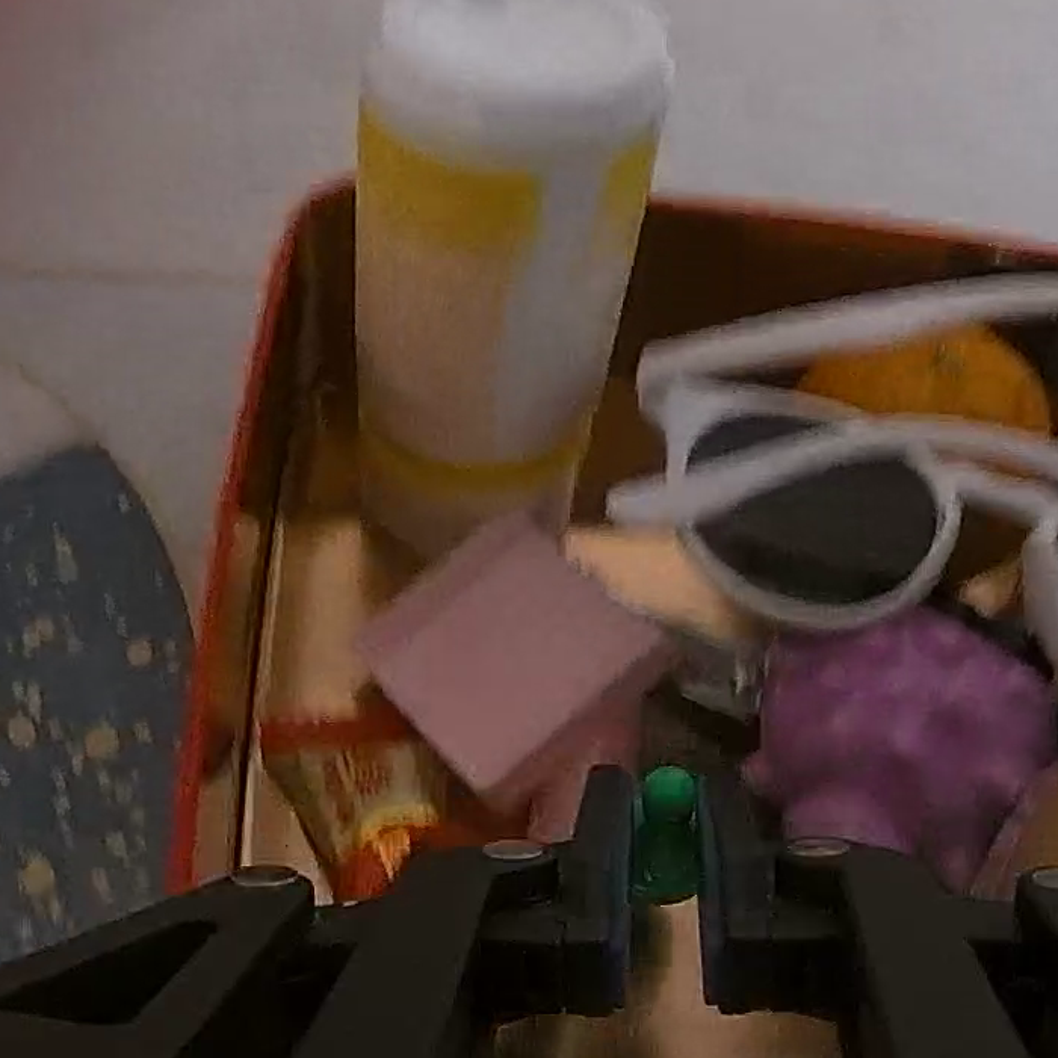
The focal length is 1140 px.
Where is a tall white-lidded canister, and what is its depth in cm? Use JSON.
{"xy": [517, 79], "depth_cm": 13.9}
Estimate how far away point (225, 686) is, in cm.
15.3
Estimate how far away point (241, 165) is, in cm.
28.7
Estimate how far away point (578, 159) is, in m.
0.14
